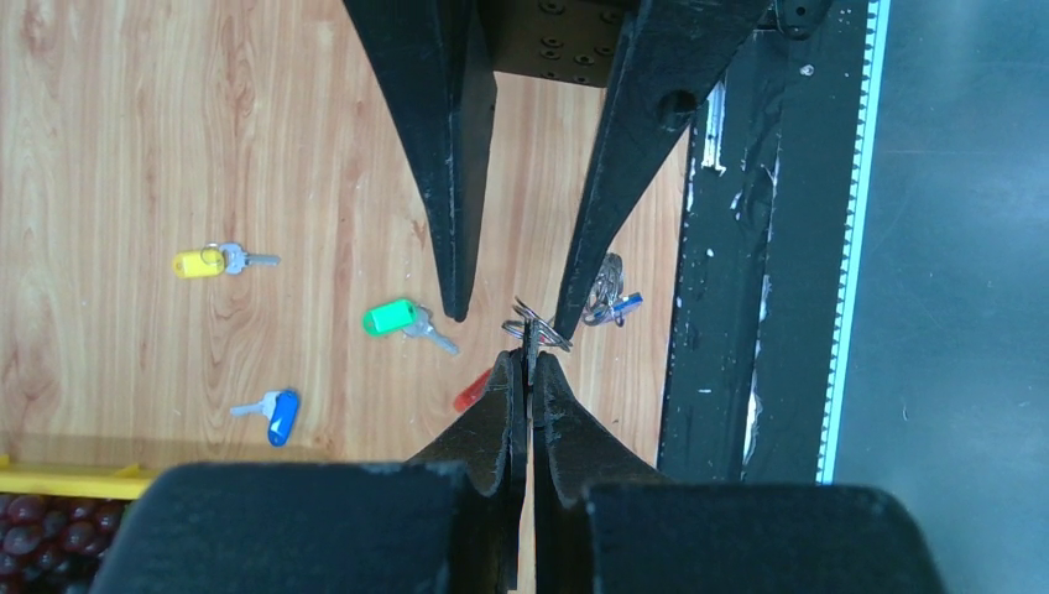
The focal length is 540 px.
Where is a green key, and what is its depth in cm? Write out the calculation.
Position in the image: (387, 318)
Opposite edges: (363, 327), (415, 309)
Size in pixels = sqrt((415 - 363)**2 + (327 - 309)**2) = 55 px
Physical size ~ 4.6 cm
Distance = focal length * physical size / size in pixels = 540 * 4.6 / 55 = 45.2 cm
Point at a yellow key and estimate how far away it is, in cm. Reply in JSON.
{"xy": [202, 262], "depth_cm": 44.3}
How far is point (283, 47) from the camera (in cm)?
43.2
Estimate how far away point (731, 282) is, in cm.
40.6
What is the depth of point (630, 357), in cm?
42.0
